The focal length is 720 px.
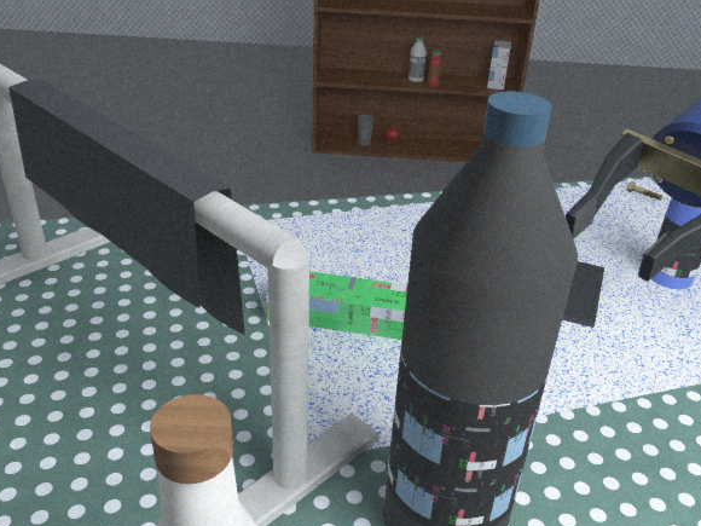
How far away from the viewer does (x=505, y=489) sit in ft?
1.455

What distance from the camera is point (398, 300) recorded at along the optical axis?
0.669m

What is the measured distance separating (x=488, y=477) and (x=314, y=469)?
0.152m

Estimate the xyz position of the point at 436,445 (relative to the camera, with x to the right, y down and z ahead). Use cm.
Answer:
(5.0, 10.7, 41.9)

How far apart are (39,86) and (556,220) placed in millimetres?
442

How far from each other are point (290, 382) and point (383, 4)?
2.469m

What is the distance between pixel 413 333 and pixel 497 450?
87mm

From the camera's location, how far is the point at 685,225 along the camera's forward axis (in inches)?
15.75

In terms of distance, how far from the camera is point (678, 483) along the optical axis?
549mm

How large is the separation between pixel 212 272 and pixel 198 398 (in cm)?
24.9

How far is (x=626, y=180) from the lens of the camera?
0.980 meters

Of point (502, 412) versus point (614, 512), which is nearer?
point (502, 412)

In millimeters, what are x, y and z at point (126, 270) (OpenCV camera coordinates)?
(-235, 8, 754)

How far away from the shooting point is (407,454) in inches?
17.38

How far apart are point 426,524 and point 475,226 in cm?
21.4

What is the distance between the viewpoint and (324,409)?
59.8 cm

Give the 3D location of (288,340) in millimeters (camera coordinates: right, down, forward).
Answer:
(-38, 47, 437)

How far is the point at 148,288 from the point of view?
2.392ft

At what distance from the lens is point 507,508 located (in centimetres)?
46.2

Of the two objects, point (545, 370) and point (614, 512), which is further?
point (614, 512)
